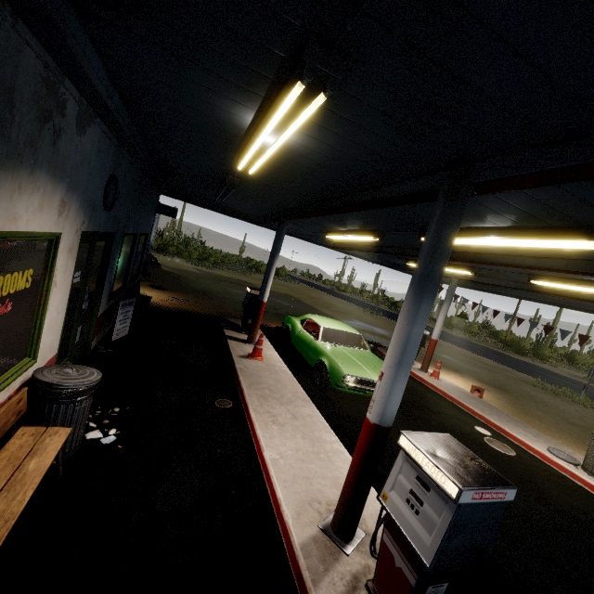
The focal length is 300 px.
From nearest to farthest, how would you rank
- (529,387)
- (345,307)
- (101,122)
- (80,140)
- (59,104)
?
(59,104) < (80,140) < (101,122) < (529,387) < (345,307)

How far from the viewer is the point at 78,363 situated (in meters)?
5.62

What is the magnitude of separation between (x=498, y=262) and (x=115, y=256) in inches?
319

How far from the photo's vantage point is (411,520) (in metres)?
2.44

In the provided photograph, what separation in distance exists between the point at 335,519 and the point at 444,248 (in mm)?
3110

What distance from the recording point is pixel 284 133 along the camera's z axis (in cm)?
289

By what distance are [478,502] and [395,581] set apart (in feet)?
3.61

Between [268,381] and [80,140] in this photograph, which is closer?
[80,140]

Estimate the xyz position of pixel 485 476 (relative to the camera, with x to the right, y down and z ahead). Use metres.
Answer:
(1.50, 1.43, 2.36)

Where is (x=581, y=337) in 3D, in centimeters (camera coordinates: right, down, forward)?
(899, 128, 939)

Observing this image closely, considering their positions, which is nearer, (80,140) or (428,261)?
(428,261)

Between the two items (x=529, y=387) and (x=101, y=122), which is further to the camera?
(x=529, y=387)

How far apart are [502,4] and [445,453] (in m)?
2.94

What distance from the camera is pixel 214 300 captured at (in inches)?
614

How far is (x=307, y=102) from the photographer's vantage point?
7.74ft

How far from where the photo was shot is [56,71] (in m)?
2.56

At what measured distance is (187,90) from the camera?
299cm

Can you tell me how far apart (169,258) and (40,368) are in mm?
35503

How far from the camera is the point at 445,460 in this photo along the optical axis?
242 cm

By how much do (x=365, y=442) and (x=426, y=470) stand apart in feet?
2.65

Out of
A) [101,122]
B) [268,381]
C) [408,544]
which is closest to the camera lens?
[408,544]

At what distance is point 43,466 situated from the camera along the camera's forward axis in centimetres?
278

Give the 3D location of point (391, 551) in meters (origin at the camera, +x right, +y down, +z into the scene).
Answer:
(0.84, 2.26, 2.63)
